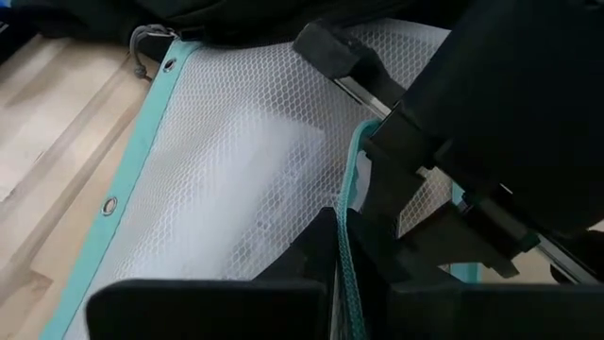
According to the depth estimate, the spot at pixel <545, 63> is 0.071 metres from the camera.
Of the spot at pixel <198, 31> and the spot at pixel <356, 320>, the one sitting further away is the spot at pixel <198, 31>.
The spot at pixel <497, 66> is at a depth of 0.076 metres.
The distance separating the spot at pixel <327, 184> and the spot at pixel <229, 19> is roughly 0.120 metres.
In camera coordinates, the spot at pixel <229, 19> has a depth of 0.185 metres.
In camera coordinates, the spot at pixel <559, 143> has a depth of 0.072 metres.
